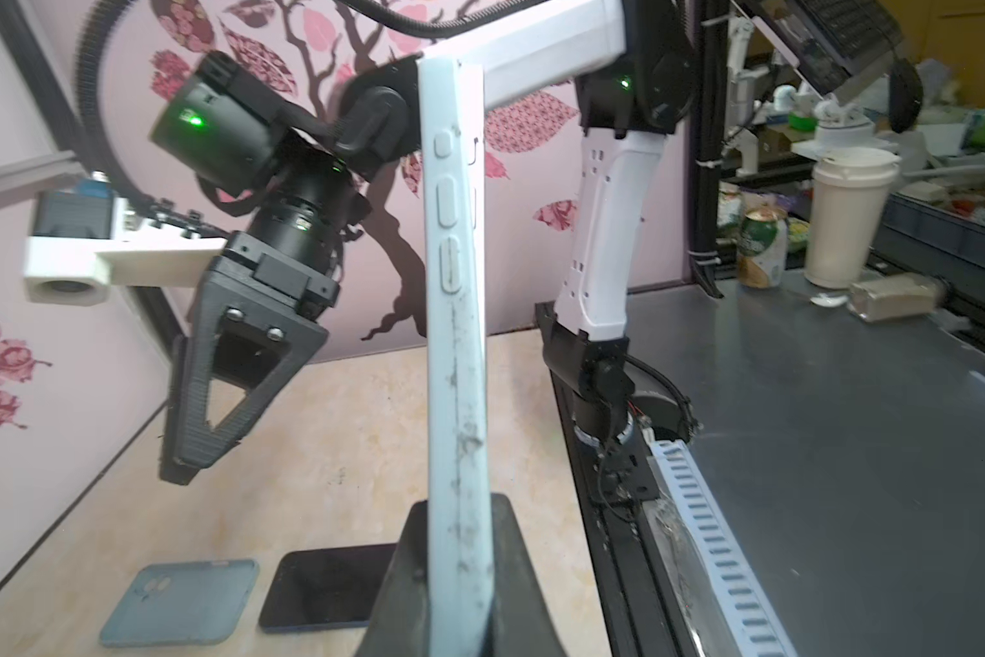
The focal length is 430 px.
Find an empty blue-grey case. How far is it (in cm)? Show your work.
Pixel: (183, 601)
Opposite edges: (177, 562), (180, 644)
Span in pixels = √((180 − 177)² + (644 − 562)²) = 82 px
Real span ≈ 8.6 cm
Distance = focal length × real span / span in pixels = 430 × 8.6 / 82 = 45.1 cm
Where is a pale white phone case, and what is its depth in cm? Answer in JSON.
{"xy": [454, 312], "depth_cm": 7.7}
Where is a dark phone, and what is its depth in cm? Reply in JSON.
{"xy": [326, 595], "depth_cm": 43.0}
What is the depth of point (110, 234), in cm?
21.8
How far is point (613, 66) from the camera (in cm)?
36.3
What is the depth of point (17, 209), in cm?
66.3
